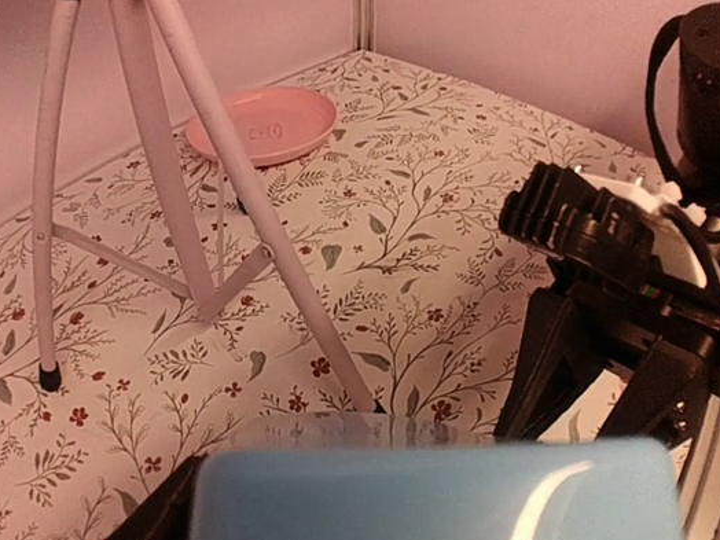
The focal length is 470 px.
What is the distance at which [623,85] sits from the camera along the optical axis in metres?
0.59

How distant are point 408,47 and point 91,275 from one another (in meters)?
0.69

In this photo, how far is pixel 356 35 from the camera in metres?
0.84

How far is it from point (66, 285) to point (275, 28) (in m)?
0.53

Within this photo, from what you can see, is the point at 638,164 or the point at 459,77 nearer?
the point at 638,164

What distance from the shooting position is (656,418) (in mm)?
138

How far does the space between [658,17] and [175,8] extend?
0.63 metres

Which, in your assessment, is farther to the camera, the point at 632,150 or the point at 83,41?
the point at 632,150

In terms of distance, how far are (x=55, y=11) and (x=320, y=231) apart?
0.32 metres

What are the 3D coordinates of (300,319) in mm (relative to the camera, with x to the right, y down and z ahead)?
(-49, 41, 382)

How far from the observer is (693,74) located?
137 mm

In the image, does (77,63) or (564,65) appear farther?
(564,65)

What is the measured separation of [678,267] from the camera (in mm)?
152

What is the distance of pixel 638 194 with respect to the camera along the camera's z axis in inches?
4.82

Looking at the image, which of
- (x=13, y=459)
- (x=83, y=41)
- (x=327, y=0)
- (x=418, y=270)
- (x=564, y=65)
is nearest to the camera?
(x=13, y=459)

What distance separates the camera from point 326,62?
0.82 metres

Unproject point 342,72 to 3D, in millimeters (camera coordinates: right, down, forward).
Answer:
(-29, -335, 746)

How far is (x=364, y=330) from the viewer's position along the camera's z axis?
0.38 m

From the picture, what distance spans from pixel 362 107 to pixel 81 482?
0.58 meters

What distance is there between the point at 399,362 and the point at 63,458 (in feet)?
0.89

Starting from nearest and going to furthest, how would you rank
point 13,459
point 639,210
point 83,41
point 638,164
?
point 639,210
point 13,459
point 83,41
point 638,164

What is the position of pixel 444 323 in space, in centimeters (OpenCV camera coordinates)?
(6.9, 4.4, 37.9)

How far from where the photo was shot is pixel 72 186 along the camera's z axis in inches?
20.54
